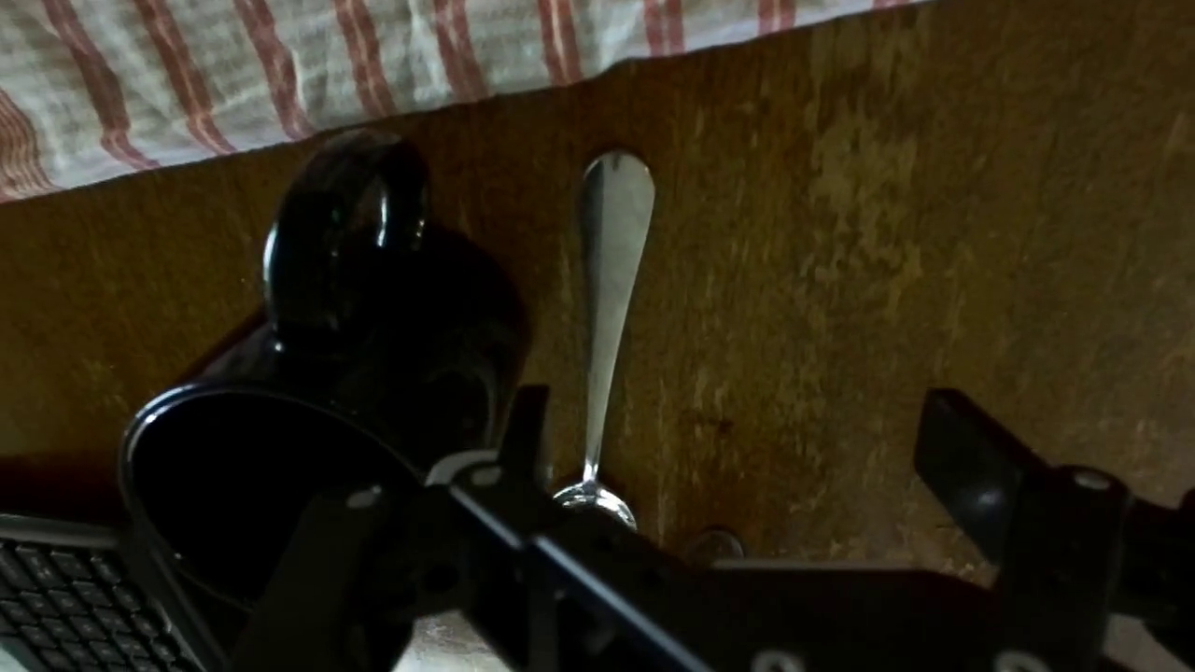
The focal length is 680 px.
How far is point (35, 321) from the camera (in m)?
0.26
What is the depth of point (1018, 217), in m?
0.21
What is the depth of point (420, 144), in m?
0.21
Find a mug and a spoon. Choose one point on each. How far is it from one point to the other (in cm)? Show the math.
Mug: at (355, 385), depth ≈ 15.9 cm
Spoon: at (616, 203), depth ≈ 21.6 cm
Offset across the image ≈ 8.2 cm
Depth offset = 21.6 − 15.9 = 5.7 cm
Straight-line distance = √(offset across the image² + depth offset²) = √(8.2² + 5.7²) = 10.0 cm
